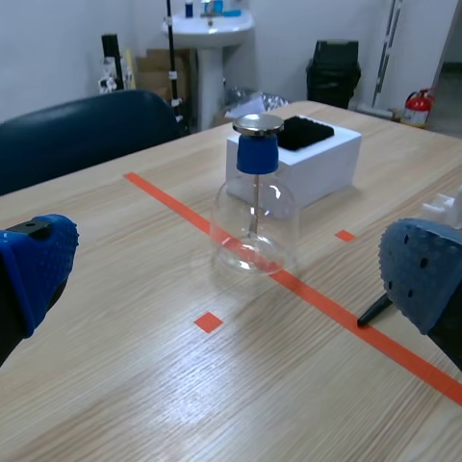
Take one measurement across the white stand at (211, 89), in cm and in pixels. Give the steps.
Real span ≈ 17.3 cm
Edges: (199, 89), (224, 89)
Span in the image = 224 − 199 = 25 px
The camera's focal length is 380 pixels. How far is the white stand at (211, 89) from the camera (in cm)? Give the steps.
Depth = focal length × real span / span in the image = 380 × 17.3 / 25 = 263.0 cm
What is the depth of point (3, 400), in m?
0.291
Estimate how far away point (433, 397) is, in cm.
28.5
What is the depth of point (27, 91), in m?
1.432
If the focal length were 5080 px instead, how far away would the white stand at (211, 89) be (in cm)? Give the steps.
Depth = focal length × real span / span in the image = 5080 × 17.3 / 25 = 3515.4 cm
